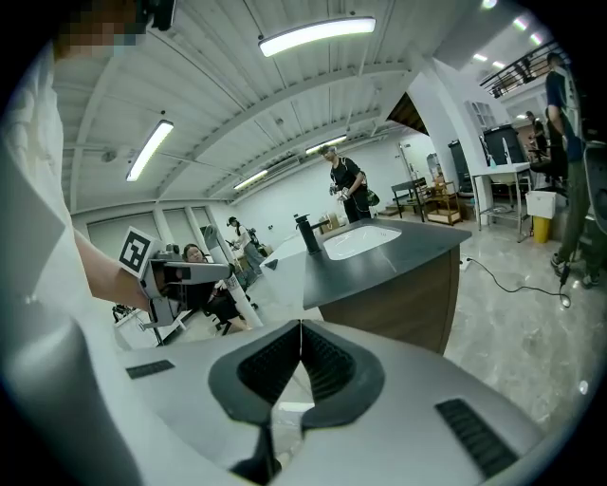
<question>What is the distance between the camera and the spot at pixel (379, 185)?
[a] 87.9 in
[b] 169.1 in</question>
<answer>[b] 169.1 in</answer>
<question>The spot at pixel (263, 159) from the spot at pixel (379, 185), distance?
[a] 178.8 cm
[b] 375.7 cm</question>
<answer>[b] 375.7 cm</answer>
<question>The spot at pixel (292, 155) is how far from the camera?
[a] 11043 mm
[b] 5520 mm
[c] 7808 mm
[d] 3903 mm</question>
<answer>[d] 3903 mm</answer>
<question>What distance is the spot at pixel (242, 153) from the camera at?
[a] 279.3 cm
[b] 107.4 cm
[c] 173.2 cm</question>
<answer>[a] 279.3 cm</answer>
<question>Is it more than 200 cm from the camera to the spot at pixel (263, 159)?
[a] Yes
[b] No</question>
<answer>[a] Yes</answer>
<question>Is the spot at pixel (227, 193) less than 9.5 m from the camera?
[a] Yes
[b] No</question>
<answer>[a] Yes</answer>
